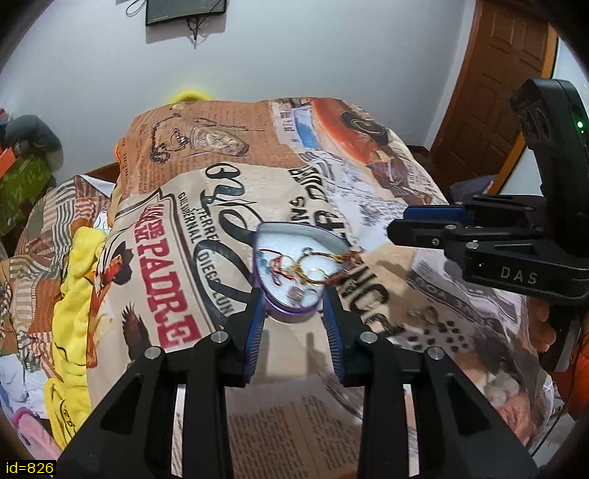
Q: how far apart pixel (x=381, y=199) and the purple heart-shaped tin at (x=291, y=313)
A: Approximately 0.246 m.
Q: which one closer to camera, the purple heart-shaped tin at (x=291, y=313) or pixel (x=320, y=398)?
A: Pixel (x=320, y=398).
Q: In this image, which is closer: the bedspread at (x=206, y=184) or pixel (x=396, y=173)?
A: The bedspread at (x=206, y=184).
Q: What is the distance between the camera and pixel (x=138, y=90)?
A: Approximately 0.776 m.
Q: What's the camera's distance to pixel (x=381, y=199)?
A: Approximately 0.341 m.
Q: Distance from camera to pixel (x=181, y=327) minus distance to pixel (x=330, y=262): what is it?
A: Approximately -0.060 m.
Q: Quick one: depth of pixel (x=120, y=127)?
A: Approximately 0.872 m.
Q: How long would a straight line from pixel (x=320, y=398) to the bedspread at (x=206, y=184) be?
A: Approximately 0.310 m.
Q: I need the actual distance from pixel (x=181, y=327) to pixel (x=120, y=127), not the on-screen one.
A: Approximately 1.334 m.
